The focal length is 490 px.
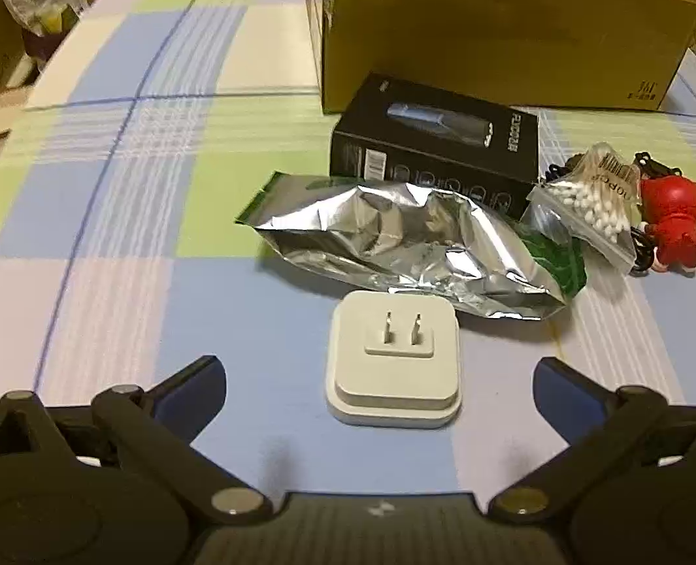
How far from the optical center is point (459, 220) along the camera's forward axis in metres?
0.250

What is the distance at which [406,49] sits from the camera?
320 millimetres

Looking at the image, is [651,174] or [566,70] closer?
[651,174]

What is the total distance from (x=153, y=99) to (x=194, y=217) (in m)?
0.148

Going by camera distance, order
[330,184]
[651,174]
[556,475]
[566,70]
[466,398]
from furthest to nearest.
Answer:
[566,70]
[651,174]
[330,184]
[466,398]
[556,475]

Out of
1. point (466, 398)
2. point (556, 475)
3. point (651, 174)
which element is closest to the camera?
point (556, 475)

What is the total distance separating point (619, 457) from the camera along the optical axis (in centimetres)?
6.9

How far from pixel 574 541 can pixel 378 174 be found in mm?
267

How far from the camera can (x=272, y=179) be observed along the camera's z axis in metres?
0.300

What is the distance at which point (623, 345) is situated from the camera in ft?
0.833

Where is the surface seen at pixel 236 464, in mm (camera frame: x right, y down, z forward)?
(-52, 85, 213)

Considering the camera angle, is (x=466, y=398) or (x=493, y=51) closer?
(x=466, y=398)

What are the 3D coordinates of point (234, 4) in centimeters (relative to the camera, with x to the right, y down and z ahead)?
(-13.2, -30.5, 47.0)

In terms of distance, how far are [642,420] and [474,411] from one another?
6.29 inches

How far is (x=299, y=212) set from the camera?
251 millimetres

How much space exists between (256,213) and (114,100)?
0.756ft

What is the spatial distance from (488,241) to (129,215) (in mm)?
226

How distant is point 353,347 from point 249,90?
0.260 metres

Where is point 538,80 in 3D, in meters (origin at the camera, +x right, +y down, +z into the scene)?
(0.156, -0.165, 0.354)

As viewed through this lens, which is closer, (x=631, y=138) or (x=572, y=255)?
(x=572, y=255)

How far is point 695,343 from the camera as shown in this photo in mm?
253

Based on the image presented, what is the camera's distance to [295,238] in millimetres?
251

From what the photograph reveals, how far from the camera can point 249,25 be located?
442mm
